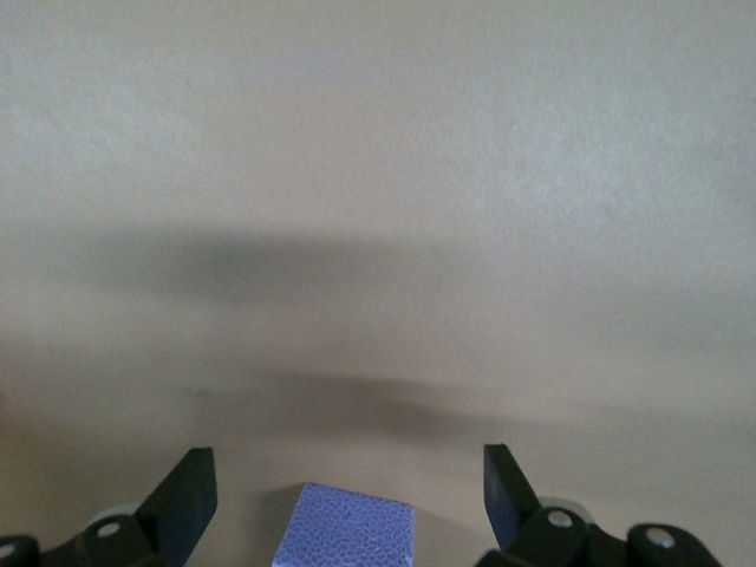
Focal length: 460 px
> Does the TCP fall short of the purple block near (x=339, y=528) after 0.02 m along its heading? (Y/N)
Y
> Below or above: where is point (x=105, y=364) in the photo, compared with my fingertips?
above
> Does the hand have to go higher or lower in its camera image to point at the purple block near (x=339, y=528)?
down
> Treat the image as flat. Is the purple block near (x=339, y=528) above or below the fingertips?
below
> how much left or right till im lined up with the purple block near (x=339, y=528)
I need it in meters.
left 0.009
